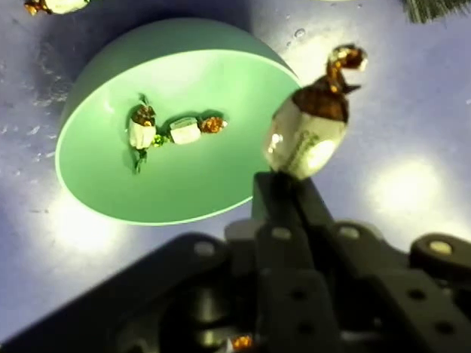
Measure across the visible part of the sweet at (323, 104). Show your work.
Physical size ≈ 3.9 cm
Edge pixels: (278, 170), (362, 50)
Apparent size = √((362 − 278)² + (170 − 50)²) = 146 px
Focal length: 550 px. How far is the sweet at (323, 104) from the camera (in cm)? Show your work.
Depth = focal length × physical size / apparent size = 550 × 3.9 / 146 = 14.7 cm
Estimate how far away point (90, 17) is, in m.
0.35
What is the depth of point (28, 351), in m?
0.09
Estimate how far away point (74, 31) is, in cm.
35.5
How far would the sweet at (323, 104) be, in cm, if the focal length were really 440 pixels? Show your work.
Depth = focal length × physical size / apparent size = 440 × 3.9 / 146 = 11.8 cm
